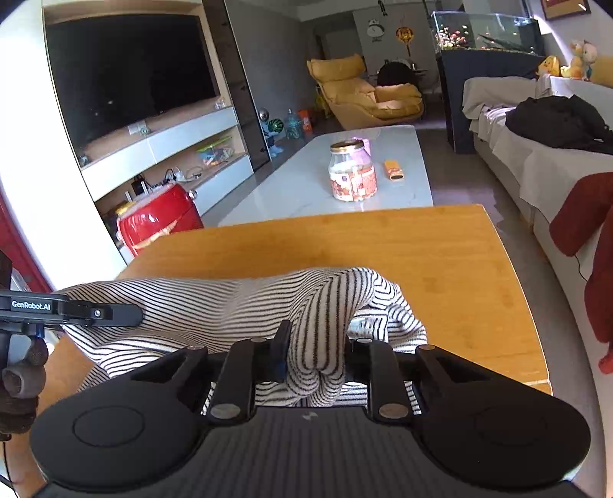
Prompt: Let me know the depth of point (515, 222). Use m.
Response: 1.102

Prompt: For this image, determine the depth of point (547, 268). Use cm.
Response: 81.4

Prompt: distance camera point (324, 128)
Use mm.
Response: 4181

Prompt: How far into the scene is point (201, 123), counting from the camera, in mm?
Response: 2077

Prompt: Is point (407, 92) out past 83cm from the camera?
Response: Yep

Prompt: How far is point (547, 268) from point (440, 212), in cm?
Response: 87.7

